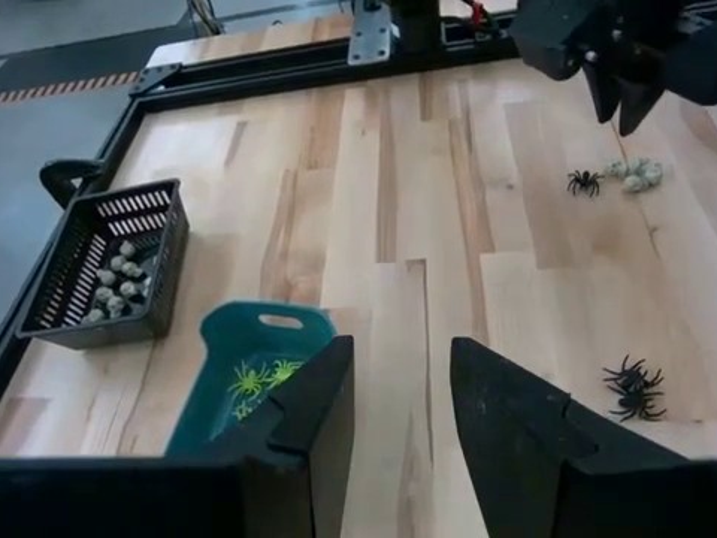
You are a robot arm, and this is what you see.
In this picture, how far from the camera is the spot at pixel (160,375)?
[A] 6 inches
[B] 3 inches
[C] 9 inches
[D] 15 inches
D
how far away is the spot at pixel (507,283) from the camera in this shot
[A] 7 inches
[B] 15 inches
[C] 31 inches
B
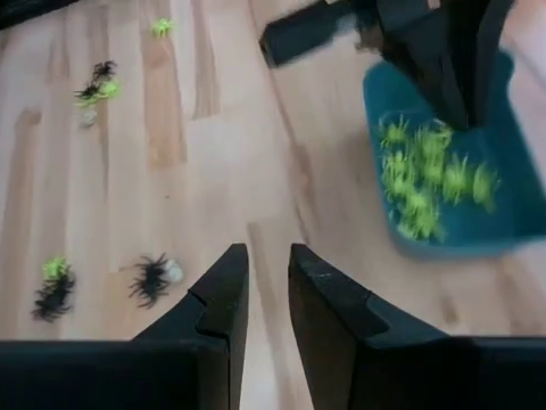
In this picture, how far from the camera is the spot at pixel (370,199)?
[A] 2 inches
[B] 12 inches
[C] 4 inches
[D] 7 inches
B
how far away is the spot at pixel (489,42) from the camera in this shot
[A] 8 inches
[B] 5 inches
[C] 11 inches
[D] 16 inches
A
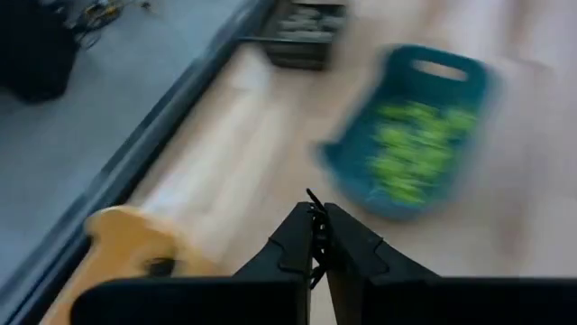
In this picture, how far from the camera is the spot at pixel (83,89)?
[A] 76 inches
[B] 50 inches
A
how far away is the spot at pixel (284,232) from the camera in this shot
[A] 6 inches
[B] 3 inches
B
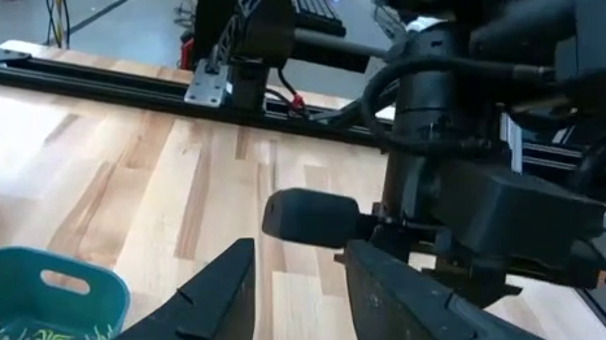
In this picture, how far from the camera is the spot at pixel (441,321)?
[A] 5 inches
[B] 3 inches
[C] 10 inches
B
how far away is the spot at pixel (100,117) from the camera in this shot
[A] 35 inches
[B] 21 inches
B
